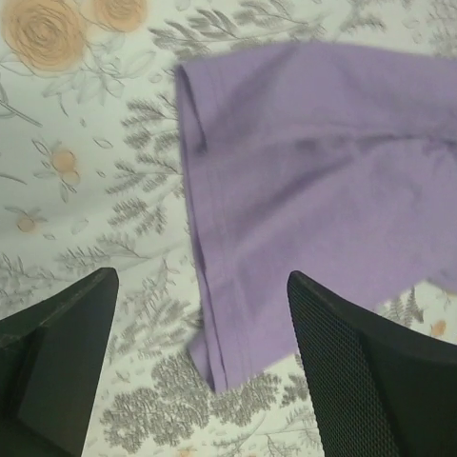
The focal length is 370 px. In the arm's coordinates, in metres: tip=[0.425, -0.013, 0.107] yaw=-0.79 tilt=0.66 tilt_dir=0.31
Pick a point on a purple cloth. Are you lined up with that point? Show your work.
Purple cloth: pixel (350, 166)
Where the gripper would land if it went straight down: (151, 218)
Gap right in the image ≈ 0.144 m
Gap up in the image ≈ 0.028 m
Image right, in the arm's axes = (cos(yaw), sin(yaw)) = (cos(-0.79), sin(-0.79)) = (0.704, -0.710)
Image up, in the arm's axes = (-sin(yaw), cos(yaw)) = (0.710, 0.704)
Move = gap right × image right + gap up × image up = 0.144 × (0.704, -0.710) + 0.028 × (0.710, 0.704) = (0.121, -0.083) m
New position = tip + move = (0.425, -0.013) + (0.121, -0.083) = (0.546, -0.096) m
Distance to move = √(0.121² + (-0.083)²) = 0.147 m
Lined up (within 0.02 m)? 0.147 ≥ 0.02, so no
